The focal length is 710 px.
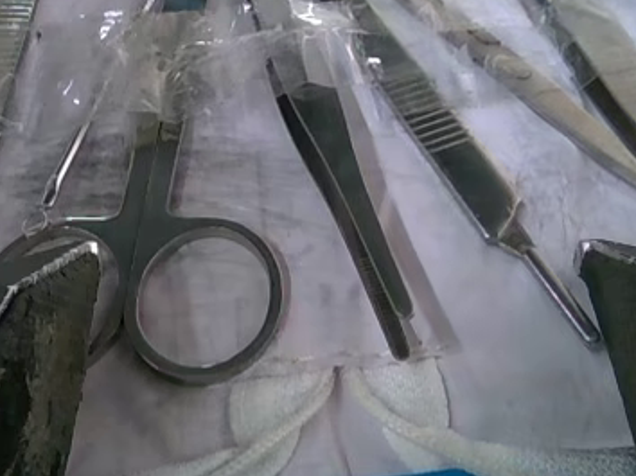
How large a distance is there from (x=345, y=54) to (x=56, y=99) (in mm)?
52

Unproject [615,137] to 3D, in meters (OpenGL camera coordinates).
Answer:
(0.049, 0.017, -0.118)

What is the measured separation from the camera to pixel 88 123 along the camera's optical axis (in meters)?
0.117

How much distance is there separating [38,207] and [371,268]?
0.052 metres

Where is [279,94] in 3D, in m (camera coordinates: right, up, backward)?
(-0.007, 0.025, -0.124)

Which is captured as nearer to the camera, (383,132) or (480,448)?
(480,448)

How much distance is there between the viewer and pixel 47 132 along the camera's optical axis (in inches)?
4.57

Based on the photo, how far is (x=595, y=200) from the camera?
0.112m

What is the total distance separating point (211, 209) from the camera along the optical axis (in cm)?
11.1

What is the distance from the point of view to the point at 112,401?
0.091 metres

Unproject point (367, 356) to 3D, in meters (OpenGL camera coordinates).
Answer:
(0.007, -0.016, -0.096)

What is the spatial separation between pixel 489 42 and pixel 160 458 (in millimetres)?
95

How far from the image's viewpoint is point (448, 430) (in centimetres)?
8.9

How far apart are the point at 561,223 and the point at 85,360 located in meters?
0.071

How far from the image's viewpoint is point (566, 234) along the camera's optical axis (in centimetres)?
10.8

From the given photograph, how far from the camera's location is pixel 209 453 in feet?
0.286

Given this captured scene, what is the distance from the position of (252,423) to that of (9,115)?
7.0 centimetres

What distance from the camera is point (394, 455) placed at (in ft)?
0.289

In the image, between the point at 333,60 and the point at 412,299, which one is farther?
the point at 333,60

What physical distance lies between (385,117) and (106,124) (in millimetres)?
47
